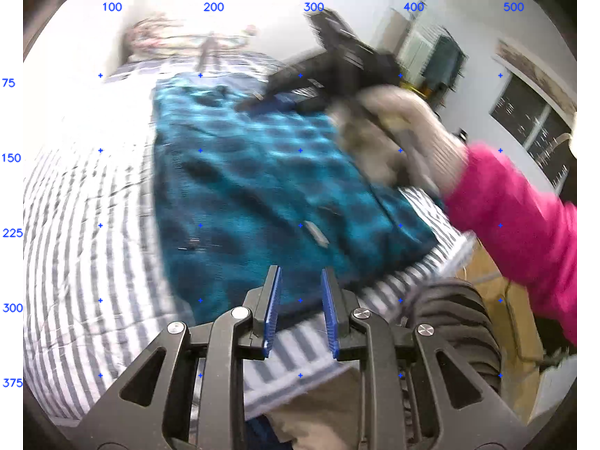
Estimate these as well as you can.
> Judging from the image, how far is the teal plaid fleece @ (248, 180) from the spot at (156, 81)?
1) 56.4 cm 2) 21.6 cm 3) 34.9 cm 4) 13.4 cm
1
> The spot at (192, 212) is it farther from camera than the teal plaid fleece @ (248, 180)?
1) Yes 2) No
2
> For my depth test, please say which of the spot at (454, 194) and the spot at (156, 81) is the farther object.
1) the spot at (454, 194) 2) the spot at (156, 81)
2
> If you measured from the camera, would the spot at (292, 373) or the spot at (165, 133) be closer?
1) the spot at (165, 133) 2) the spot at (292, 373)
2
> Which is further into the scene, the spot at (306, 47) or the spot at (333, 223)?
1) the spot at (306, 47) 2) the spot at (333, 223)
1
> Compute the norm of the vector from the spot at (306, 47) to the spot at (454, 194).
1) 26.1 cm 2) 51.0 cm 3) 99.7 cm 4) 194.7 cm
4
